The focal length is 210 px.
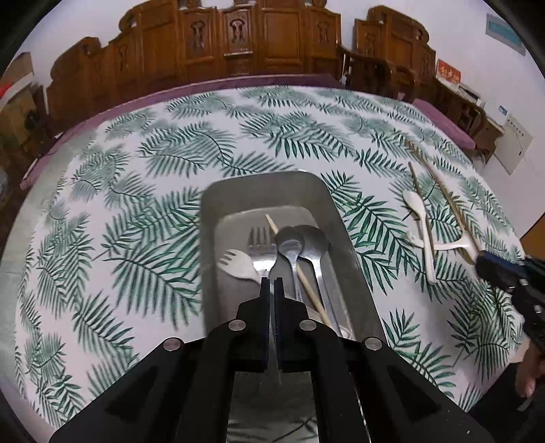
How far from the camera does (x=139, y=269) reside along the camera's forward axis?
0.202m

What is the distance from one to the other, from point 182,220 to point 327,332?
8.57 inches

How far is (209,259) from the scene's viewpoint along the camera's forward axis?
0.182 metres

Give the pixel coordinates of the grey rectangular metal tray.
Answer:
[341, 217]

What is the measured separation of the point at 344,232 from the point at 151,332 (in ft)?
0.684

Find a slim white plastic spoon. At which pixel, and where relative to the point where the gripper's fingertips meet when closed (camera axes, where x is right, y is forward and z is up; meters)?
(428, 250), offset (0.203, 0.086, 0.010)

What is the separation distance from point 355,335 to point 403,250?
12.4 cm

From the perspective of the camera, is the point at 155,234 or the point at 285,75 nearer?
the point at 155,234

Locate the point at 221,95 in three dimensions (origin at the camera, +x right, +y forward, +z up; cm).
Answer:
(-13.9, 47.2, 37.1)

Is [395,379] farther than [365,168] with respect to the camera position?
No

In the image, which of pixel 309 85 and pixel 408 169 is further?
pixel 309 85

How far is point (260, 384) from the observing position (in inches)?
5.70

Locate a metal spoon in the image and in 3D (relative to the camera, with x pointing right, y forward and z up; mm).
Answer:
(290, 244), at (18, 210, -12)

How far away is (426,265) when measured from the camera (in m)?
0.206

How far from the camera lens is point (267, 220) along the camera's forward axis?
23.7cm

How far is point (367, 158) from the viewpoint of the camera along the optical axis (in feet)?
1.042

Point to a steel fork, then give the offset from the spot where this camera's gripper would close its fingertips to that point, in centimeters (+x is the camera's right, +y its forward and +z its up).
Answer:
(260, 244), offset (-1.2, 8.6, 2.2)

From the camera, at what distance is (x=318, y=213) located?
0.227 metres

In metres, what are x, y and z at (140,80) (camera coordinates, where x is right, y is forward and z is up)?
(-0.786, 0.810, 0.902)

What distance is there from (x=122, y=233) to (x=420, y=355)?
38.5 centimetres

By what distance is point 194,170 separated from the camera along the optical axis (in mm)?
291

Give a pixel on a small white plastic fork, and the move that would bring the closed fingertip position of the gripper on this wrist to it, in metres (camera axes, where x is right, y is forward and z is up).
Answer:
[238,264], offset (-0.030, 0.058, 0.005)
